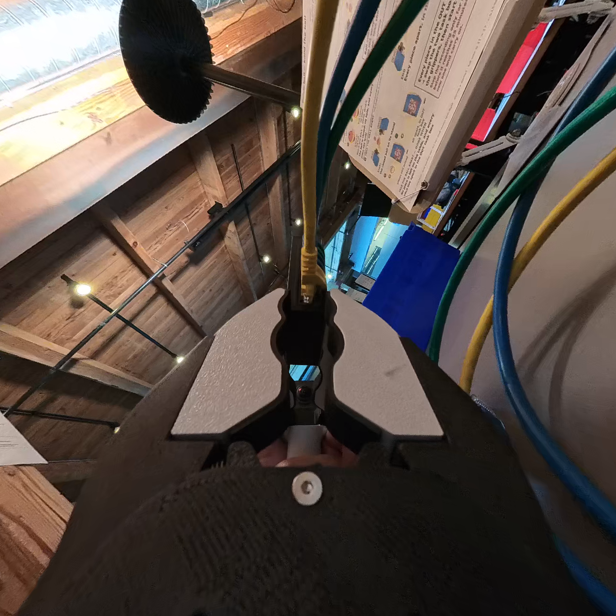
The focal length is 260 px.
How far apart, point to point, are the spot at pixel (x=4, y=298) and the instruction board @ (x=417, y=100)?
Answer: 125.2 inches
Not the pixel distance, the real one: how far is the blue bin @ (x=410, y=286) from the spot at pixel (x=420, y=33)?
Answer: 12.3 inches
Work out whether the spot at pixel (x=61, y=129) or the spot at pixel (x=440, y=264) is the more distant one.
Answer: the spot at pixel (x=61, y=129)
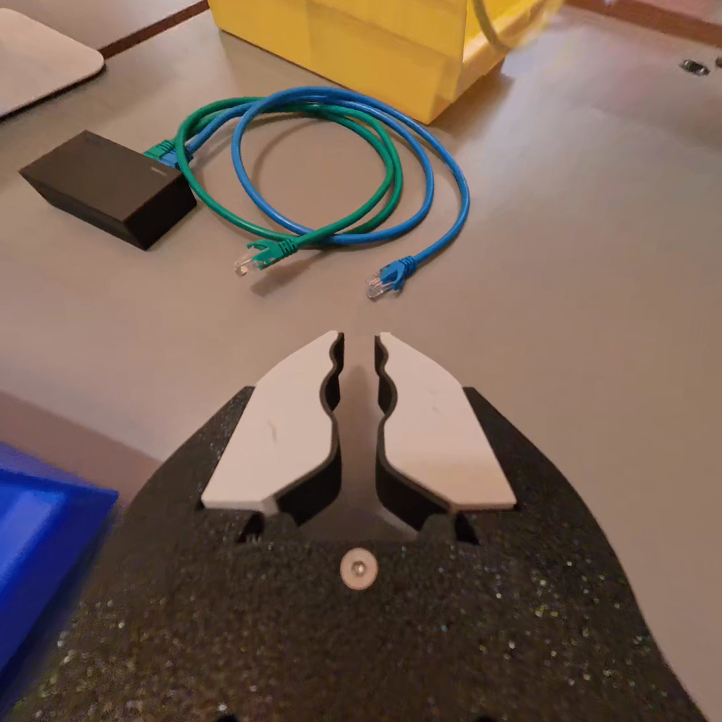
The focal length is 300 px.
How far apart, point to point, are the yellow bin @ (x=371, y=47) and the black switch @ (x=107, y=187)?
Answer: 9.2 inches
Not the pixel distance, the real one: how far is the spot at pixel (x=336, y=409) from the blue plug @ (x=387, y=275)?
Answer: 3.5 inches
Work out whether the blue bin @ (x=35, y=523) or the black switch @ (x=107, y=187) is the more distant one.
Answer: the black switch
